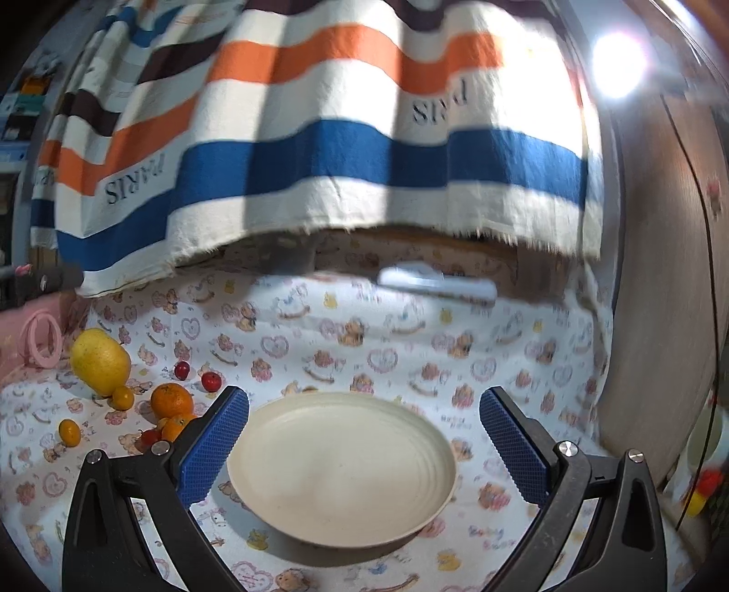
(1) Need the farther of the point at column 347, row 243 and the point at column 374, row 446 from the camera. Tell me briefly.
Solution: The point at column 347, row 243.
(2) Locate a cream plate and estimate the distance from the camera (millimeters).
Solution: column 342, row 469, 214 millimeters
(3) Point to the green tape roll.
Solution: This image doesn't seem to have a green tape roll in it.
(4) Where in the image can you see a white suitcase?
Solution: I can't spot any white suitcase.
(5) The point at column 298, row 155 from the point at column 216, row 120, distance? Tell me briefly.
Solution: approx 99 millimeters
(6) Looking at this photo, what's the depth of the orange @ column 172, row 400? Tell me briefly.
Solution: Somewhere near 225 millimeters.
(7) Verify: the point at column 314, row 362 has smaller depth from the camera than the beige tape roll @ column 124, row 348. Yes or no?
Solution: The camera can't see the beige tape roll from here.
